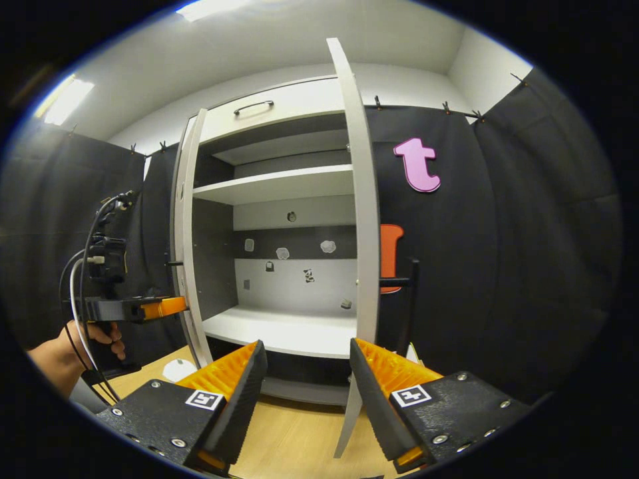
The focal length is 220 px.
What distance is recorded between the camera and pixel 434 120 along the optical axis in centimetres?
78.0

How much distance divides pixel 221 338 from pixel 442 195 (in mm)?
996

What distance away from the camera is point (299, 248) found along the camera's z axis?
0.765m

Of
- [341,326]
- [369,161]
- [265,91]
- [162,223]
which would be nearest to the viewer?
[369,161]

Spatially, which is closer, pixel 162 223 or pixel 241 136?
pixel 241 136

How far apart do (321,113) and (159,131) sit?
169.1 centimetres

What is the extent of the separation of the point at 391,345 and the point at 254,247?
0.753 m

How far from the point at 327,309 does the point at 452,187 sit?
760 millimetres

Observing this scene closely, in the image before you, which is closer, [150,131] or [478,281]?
[478,281]

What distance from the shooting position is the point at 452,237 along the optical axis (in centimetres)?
73.5

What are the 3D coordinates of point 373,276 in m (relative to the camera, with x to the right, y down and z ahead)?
(0.039, 0.029, 0.145)

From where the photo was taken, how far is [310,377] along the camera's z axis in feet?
1.915

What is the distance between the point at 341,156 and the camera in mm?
676

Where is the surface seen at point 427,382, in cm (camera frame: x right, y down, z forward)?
(5.7, 8.1, 7.4)

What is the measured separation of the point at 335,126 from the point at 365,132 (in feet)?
1.391

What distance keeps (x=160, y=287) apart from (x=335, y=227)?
951 mm

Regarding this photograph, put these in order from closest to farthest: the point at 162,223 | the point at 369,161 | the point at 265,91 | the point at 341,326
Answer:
the point at 369,161 < the point at 265,91 < the point at 341,326 < the point at 162,223

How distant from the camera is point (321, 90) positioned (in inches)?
16.40

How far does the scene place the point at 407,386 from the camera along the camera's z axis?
0.246 ft

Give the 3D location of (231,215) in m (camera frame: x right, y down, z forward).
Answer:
(-0.350, -0.110, 0.796)

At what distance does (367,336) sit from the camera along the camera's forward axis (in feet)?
0.479

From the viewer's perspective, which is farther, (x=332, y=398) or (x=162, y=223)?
(x=162, y=223)

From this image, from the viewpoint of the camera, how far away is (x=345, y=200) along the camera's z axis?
723mm
